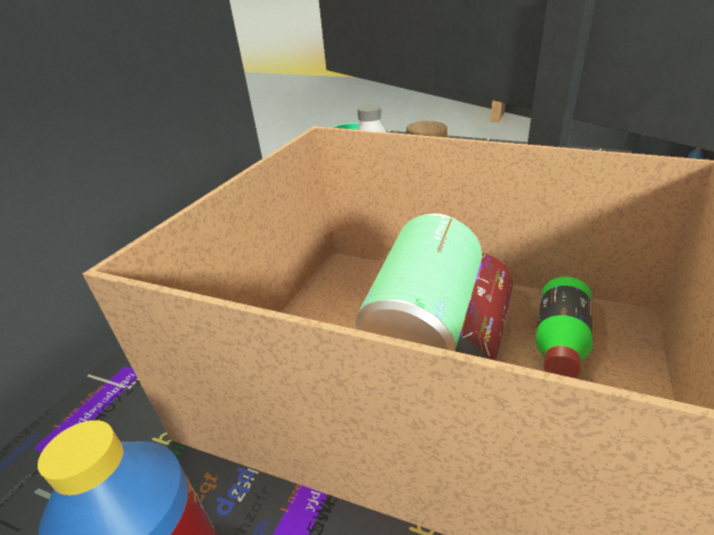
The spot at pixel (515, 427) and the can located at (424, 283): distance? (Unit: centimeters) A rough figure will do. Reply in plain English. 12 cm or so.
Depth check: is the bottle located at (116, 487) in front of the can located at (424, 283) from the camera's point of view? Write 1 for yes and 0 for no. 1
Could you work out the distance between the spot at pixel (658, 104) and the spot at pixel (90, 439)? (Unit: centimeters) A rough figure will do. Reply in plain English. About 66 cm, straight-line.
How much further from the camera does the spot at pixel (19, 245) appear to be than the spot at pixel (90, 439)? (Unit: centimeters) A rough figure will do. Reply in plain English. It's 50 cm deeper.
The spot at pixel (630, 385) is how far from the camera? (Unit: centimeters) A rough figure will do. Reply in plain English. The camera is 38 cm from the spot at pixel (630, 385).
